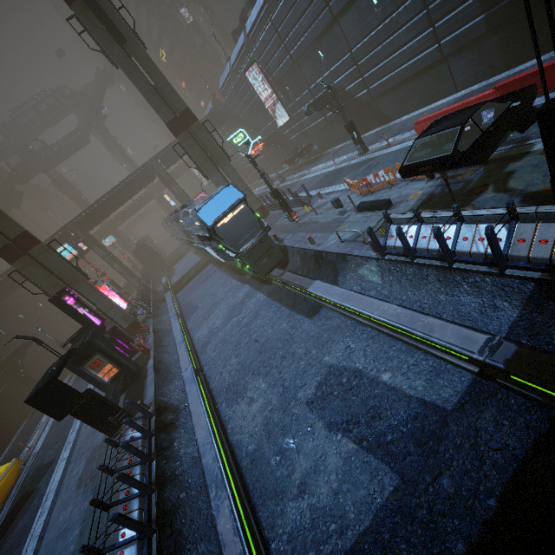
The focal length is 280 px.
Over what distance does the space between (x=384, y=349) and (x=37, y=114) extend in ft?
331

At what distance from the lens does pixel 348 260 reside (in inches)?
451

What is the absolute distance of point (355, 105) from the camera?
23.7 meters

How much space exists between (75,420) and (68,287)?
9.05 metres

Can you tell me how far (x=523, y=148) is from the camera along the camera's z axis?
9.26 m

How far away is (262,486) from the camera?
734 cm

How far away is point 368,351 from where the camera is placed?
846 centimetres

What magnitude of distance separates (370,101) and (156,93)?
1653cm

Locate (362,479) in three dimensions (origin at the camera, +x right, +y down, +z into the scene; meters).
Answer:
(1.84, 4.40, 6.03)

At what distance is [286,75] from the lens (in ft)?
89.6

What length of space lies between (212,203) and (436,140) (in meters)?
10.2

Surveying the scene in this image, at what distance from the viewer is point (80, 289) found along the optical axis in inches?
780

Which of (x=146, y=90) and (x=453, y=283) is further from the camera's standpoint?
(x=146, y=90)

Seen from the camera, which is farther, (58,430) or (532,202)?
(58,430)

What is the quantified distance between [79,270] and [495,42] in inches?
1139

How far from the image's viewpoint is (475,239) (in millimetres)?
6891

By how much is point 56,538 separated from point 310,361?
34.1ft

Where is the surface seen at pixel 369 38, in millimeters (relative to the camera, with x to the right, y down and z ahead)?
(6339, -16398, 19047)

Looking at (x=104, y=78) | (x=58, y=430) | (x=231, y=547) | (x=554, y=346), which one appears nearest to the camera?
(x=554, y=346)

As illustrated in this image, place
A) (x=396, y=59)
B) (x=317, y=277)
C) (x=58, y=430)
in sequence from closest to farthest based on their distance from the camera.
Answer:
(x=317, y=277) → (x=58, y=430) → (x=396, y=59)

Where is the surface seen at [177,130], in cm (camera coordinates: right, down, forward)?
(-745, -1093, 2064)

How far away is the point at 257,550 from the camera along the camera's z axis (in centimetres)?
608

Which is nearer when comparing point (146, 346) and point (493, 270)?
point (493, 270)
